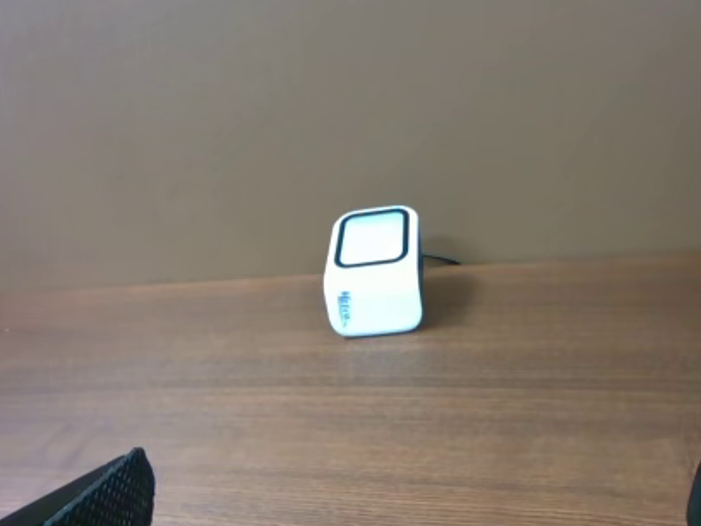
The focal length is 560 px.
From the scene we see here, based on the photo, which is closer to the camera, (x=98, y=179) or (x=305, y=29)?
(x=305, y=29)

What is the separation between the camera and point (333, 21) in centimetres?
56.3

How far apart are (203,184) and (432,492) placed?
1.596 ft

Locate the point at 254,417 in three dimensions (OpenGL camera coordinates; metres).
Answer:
(-0.074, -0.122, -0.449)

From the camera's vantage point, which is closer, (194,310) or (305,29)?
(305,29)

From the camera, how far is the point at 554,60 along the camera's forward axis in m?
0.51

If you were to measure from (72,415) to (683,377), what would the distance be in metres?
0.50

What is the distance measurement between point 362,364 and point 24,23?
545 millimetres

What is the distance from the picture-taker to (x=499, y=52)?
52.5 centimetres

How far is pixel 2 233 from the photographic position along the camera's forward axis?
2.722ft

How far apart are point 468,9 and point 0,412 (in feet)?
1.88

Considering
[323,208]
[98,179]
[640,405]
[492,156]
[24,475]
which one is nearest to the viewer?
[640,405]

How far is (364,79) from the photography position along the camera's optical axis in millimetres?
578

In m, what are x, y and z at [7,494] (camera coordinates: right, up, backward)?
(-0.246, -0.168, -0.430)

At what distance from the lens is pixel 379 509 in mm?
329

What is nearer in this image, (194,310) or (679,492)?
(679,492)

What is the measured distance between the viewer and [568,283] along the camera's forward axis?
53.6 cm

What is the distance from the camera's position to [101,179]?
73.6cm

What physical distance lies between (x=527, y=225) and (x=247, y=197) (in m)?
0.33

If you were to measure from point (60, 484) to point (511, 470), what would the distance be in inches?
12.74

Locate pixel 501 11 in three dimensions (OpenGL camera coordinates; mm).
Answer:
(141, 235, -509)

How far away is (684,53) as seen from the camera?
1.554ft

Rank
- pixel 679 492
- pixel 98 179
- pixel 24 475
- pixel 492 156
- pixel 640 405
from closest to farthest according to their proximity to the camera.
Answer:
pixel 679 492 → pixel 640 405 → pixel 24 475 → pixel 492 156 → pixel 98 179
